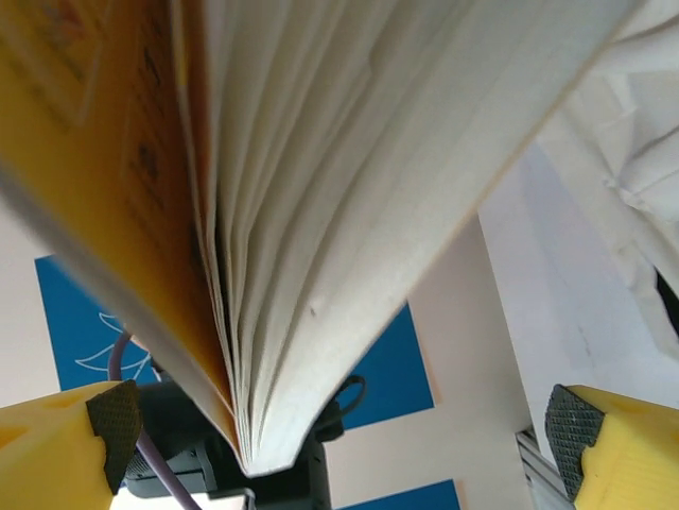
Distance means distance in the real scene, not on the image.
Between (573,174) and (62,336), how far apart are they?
2.586 feet

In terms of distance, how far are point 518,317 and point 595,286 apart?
7.86 inches

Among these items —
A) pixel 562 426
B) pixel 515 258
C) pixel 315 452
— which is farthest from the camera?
pixel 515 258

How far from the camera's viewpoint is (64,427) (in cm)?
7.1

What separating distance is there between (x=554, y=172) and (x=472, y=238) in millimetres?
295

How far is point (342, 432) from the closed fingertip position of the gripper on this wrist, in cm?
22.0

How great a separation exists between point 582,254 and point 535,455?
1.311 ft

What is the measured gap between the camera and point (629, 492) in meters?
0.069

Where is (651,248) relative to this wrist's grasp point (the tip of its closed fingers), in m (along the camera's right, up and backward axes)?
(0.245, 0.038, -0.227)

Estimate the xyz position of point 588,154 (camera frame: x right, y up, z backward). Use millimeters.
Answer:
(224, 87, -365)

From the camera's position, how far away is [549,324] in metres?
0.510

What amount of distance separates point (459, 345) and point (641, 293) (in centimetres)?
38.9

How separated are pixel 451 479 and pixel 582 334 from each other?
1.323ft

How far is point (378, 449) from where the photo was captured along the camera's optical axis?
0.700 meters

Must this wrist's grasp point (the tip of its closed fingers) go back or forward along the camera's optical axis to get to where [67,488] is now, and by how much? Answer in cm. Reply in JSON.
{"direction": "back", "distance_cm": 2.2}

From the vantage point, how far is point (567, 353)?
1.587 ft

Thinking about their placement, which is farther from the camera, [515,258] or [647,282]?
[515,258]

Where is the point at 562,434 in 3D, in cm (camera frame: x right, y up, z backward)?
(4.9, -3.9, -8.9)

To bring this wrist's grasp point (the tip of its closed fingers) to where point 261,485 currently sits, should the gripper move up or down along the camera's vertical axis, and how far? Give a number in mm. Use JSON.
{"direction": "down", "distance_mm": 112}

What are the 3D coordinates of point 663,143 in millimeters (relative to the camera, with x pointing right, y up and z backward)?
(226, 75, -284)

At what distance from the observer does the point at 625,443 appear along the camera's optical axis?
0.230 ft

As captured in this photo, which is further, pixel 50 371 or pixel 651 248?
pixel 50 371

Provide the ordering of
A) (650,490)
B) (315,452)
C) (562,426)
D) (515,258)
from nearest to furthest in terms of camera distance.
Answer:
(650,490), (562,426), (315,452), (515,258)

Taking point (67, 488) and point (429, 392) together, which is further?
point (429, 392)

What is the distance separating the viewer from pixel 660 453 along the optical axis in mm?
63

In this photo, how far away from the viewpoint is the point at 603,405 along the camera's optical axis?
0.259 feet

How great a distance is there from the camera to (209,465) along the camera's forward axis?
0.823ft
